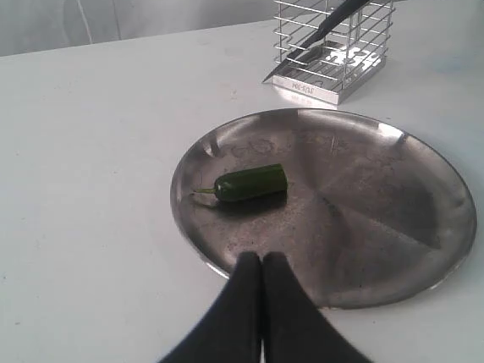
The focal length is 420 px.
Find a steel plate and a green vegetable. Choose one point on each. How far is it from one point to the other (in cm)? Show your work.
Steel plate: pixel (374, 222), depth ~ 34.6 cm
Green vegetable: pixel (249, 184), depth ~ 35.6 cm
Offset across the image ~ 10.9 cm
Depth offset = 35.6 - 34.6 = 1.0 cm
Distance = sqrt(offset across the image**2 + depth offset**2) = sqrt(10.9**2 + 1.0**2) = 10.9 cm
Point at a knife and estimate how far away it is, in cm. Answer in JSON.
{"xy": [354, 0], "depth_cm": 50.3}
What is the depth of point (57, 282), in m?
0.299
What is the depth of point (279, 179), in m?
0.365
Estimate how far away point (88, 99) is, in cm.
52.9
